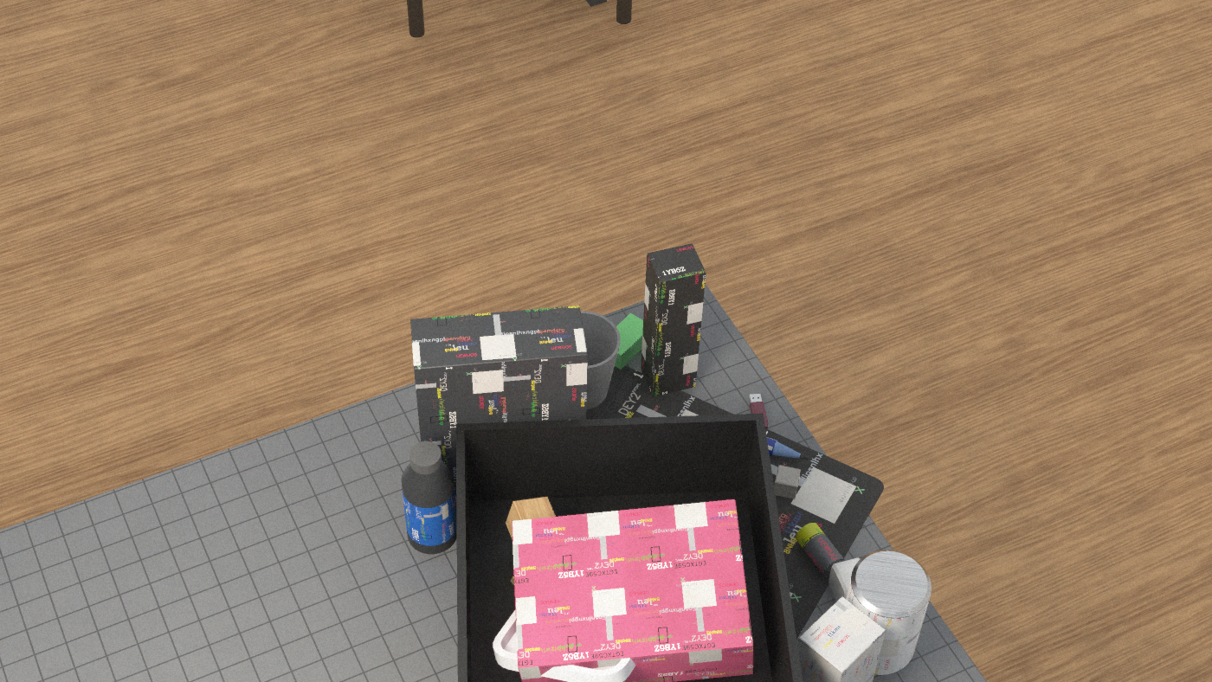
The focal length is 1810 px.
I'm wondering whether the box located at 672,318 is less wide than 0.09 m. Write 1 for yes and 0 for no.
Answer: 1
Before the grasp: does the bottle fit within a 0.03 m grip aperture? Write 1 for yes and 0 for no.
Answer: 0
